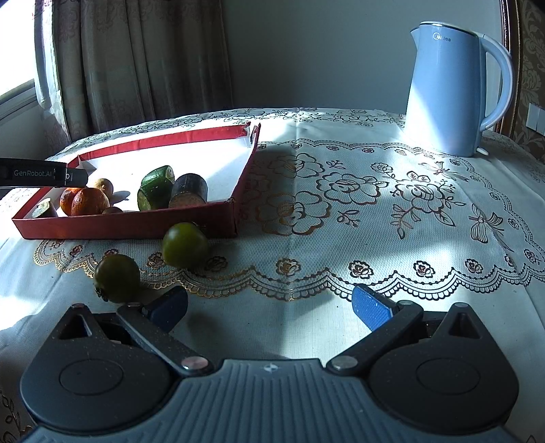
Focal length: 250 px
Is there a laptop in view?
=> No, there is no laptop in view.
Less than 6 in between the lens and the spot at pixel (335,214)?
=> No
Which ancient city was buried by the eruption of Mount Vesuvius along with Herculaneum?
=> Pompeii
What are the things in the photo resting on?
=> A table with a pale patterned cloth
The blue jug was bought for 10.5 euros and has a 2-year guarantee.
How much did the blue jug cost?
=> 10.5 euros
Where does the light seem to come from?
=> A bright window on the left
